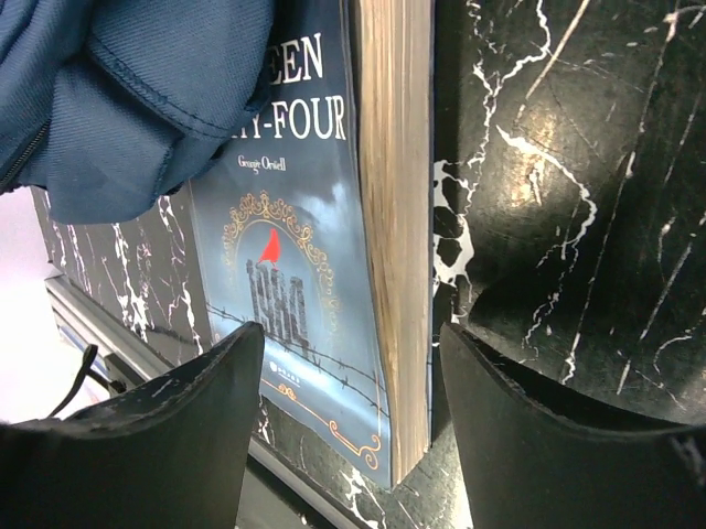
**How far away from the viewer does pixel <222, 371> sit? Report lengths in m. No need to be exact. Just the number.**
0.11

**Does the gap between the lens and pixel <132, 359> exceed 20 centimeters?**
yes

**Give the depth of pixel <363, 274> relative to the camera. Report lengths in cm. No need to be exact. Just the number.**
15

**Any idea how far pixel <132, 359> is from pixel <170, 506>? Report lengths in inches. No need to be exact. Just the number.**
15

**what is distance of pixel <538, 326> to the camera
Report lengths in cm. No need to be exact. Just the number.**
14

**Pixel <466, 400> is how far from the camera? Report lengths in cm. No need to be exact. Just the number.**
12

